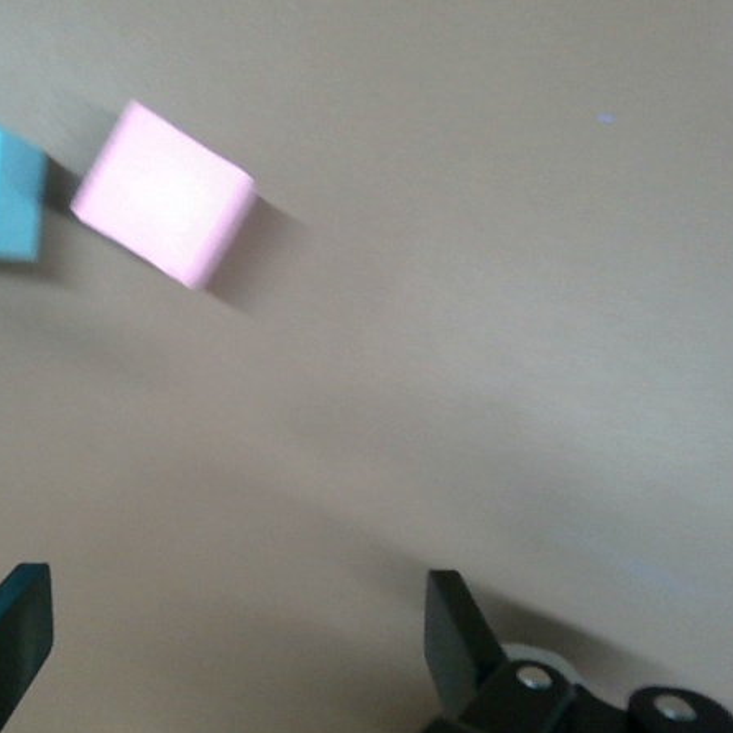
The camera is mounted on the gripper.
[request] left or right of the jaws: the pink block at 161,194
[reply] With respect to the fingers, the pink block at 161,194 is located on the left.
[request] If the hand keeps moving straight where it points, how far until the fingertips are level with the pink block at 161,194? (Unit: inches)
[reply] Along the gripper's pointing direction, the pink block at 161,194 lies ahead of the fingertips by 5.7 inches.
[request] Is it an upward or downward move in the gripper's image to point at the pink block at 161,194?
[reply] In the camera picture, the vertical way to aim at the pink block at 161,194 is up.
